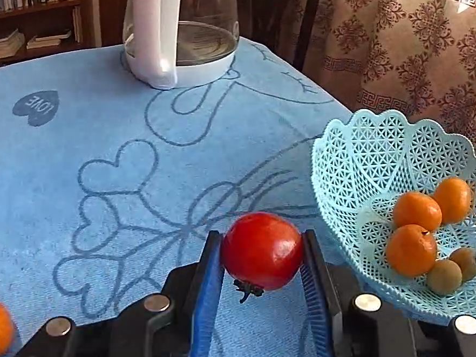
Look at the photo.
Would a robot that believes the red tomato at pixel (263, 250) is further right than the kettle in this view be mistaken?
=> No.
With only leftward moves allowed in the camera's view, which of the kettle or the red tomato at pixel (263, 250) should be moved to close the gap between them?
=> The red tomato.
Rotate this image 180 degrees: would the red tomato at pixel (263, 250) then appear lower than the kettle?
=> No.
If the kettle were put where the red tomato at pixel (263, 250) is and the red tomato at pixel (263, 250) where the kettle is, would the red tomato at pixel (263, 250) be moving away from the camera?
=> Yes.
